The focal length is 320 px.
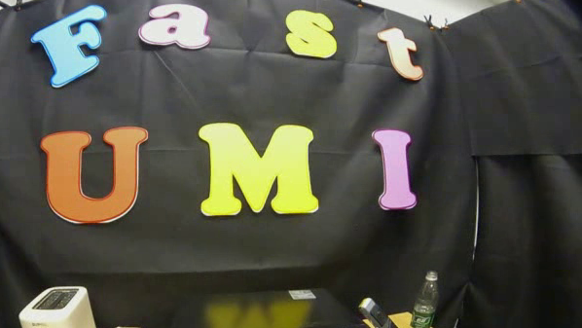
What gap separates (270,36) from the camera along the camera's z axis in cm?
97.4

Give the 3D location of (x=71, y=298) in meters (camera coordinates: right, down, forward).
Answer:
(-0.455, 0.305, 0.470)

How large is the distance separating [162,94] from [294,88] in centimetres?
39.6

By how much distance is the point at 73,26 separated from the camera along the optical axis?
0.780 m

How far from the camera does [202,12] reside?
0.927m

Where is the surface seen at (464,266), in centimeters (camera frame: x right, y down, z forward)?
(72.5, 38.7, 104.6)

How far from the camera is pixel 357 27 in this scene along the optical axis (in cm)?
110.1

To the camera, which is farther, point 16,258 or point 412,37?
point 412,37

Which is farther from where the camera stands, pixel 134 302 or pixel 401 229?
pixel 401 229

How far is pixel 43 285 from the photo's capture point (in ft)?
1.913

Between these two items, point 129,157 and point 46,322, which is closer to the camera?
point 46,322

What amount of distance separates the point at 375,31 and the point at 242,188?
35.68 inches

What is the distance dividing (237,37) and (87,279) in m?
0.952

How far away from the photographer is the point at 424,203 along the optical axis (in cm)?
101.4

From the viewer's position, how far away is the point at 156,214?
2.421 feet

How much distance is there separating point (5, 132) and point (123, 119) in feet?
1.207

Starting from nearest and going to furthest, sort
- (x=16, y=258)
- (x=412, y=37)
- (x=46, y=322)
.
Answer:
(x=46, y=322), (x=16, y=258), (x=412, y=37)

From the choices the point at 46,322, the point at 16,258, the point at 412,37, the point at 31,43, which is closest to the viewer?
the point at 46,322

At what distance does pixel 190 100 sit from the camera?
2.776 feet

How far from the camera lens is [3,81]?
626 millimetres

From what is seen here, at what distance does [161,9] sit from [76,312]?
1061 millimetres

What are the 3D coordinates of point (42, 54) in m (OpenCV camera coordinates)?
(-0.725, -0.475, 0.707)

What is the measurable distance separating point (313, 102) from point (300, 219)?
41.3 cm
